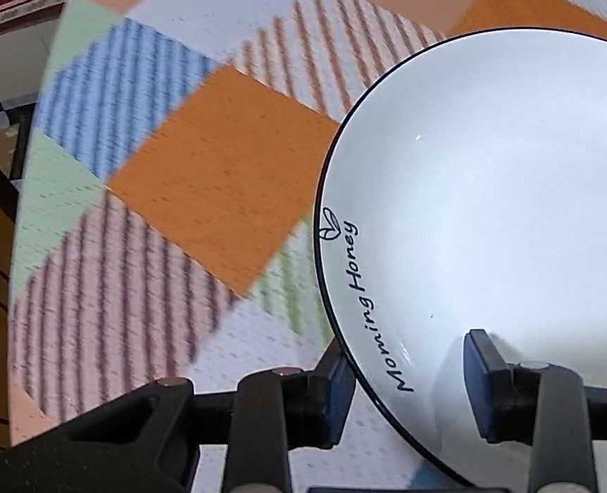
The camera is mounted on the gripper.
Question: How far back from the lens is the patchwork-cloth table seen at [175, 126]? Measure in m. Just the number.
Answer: 0.34

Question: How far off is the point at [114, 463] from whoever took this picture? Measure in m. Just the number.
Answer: 0.07

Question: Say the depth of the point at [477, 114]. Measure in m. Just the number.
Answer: 0.19

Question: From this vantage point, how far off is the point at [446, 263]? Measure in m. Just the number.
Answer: 0.17

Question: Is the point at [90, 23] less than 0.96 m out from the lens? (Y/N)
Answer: Y.

